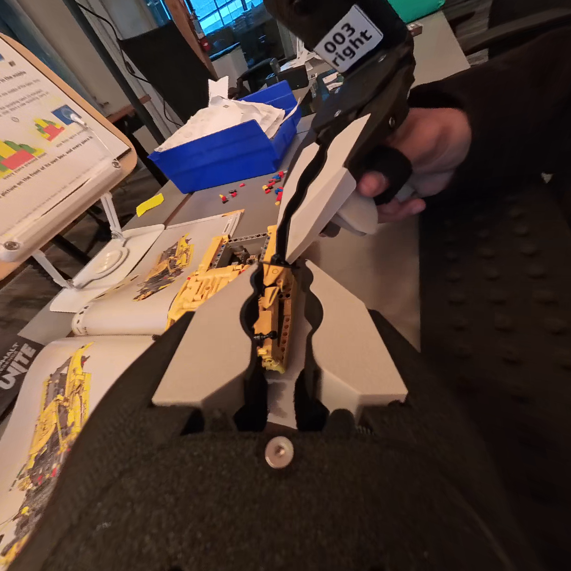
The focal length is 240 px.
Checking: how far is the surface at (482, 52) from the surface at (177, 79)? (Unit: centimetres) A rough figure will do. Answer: 124 cm
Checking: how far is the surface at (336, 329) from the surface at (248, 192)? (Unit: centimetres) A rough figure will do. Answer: 44 cm
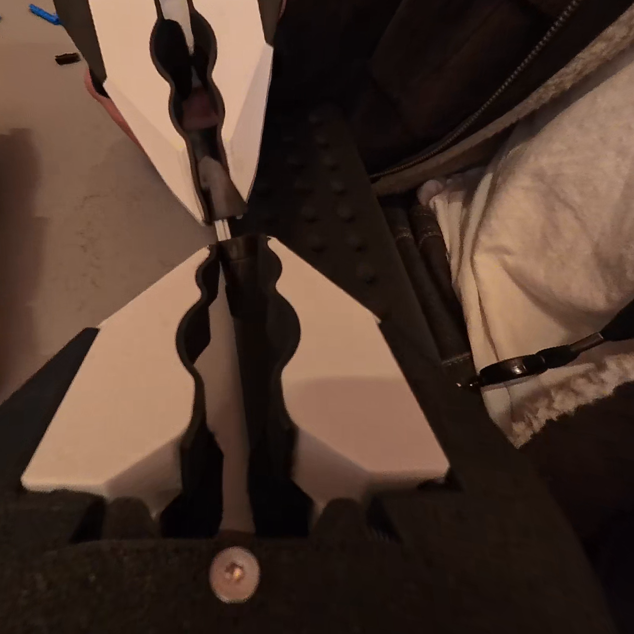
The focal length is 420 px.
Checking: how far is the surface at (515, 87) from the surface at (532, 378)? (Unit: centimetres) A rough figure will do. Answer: 17 cm
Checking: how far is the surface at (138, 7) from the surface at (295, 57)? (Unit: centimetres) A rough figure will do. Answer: 15 cm
